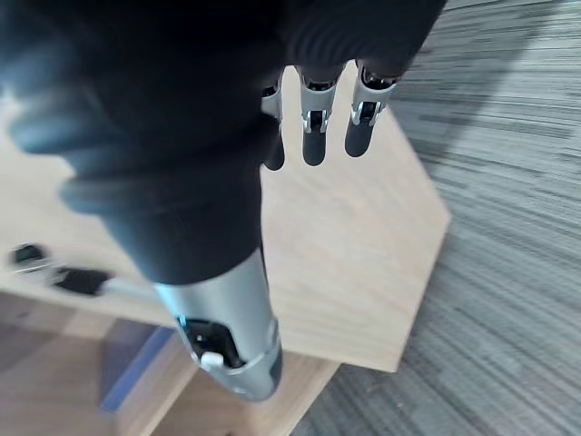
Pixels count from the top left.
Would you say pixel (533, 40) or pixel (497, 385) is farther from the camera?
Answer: Pixel (533, 40)
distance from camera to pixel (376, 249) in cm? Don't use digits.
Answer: Fifty-eight centimetres
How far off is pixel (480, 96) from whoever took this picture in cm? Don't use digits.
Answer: Ninety-four centimetres
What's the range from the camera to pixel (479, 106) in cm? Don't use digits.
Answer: Ninety-two centimetres
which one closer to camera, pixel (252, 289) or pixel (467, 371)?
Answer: Pixel (252, 289)
